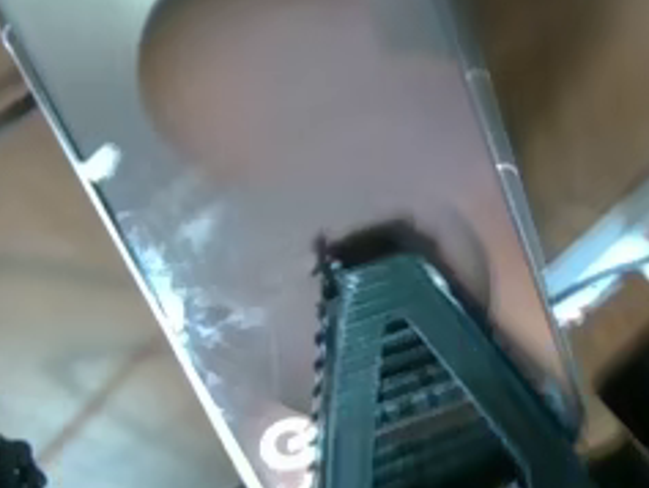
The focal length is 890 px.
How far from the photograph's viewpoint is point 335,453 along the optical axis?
0.617 ft

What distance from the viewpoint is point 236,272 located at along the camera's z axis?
0.184 m

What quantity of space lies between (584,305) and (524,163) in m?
0.190

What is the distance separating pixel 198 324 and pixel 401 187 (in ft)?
0.163

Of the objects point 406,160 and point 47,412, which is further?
point 47,412

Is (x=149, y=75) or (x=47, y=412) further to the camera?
(x=47, y=412)

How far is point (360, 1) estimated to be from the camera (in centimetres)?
16.2

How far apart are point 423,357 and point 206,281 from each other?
0.153ft

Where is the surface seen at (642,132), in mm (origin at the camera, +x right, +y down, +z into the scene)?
(211, -73, 564)

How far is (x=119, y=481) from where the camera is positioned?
512 millimetres

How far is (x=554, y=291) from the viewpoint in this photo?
61.1cm

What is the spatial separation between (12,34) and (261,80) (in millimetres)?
42

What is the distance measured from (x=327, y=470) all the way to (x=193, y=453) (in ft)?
1.203

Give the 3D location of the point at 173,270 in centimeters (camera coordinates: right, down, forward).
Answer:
(-2.9, 0.5, 18.2)

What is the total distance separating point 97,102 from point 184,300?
1.73 inches

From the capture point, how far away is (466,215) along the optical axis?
185 mm

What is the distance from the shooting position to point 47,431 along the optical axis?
443mm

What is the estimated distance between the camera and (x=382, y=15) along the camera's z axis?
6.47 inches

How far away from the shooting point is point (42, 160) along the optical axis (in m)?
0.320

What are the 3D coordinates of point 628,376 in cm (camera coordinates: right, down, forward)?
(8.4, 3.7, 23.9)

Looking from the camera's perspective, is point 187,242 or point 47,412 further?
point 47,412
